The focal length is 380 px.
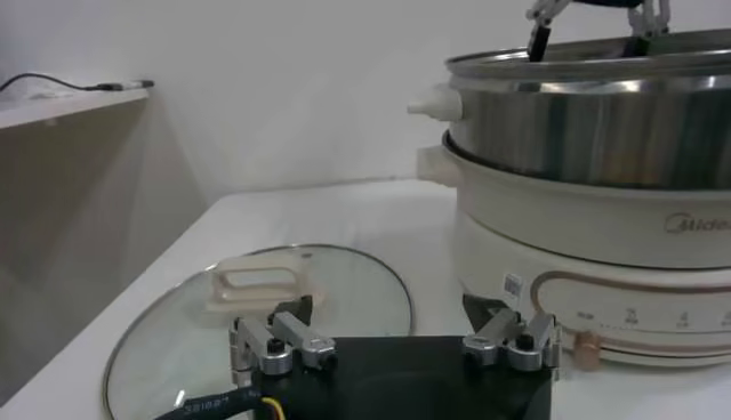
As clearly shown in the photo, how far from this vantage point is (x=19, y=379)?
0.95 metres

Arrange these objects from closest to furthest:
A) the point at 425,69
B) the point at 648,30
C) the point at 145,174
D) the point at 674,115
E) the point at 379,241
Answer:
the point at 674,115, the point at 648,30, the point at 379,241, the point at 425,69, the point at 145,174

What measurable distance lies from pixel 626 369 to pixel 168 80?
0.75 meters

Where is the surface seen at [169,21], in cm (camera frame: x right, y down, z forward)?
(-33.2, -32.0, 61.8)

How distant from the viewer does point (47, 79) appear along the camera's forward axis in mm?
636

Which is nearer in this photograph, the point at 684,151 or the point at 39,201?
the point at 684,151

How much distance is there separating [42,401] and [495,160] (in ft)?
1.36

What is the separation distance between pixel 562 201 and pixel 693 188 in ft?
0.22

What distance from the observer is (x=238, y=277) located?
1.160 feet

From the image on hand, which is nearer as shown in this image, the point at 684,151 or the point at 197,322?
the point at 684,151

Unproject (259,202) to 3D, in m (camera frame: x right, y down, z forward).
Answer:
(-0.195, -0.020, 0.671)

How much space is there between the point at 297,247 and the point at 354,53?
0.34 m

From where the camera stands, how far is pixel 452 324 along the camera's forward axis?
0.35 metres

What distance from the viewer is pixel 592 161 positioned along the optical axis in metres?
0.22

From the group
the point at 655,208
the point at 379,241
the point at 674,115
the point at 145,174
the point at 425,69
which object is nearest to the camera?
the point at 674,115

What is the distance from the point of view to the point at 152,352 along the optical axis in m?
0.34

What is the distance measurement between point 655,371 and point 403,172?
1.621 ft

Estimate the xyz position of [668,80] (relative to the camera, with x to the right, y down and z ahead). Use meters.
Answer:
(0.155, -0.069, 0.191)

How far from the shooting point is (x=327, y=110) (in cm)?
66.5

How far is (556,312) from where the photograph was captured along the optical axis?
0.28 meters

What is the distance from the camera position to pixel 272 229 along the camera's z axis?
562 millimetres

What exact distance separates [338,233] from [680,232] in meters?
0.39

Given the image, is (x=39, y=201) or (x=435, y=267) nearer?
(x=435, y=267)
